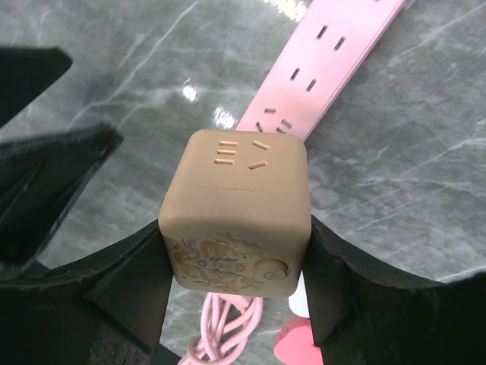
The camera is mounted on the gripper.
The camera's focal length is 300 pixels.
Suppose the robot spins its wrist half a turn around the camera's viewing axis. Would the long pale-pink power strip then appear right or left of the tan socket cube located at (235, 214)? left
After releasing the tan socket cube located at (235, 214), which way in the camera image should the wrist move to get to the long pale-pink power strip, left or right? right
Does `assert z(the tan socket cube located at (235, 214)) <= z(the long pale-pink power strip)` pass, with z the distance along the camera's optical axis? yes
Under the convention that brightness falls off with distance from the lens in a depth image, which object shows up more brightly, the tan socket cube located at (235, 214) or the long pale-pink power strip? the tan socket cube
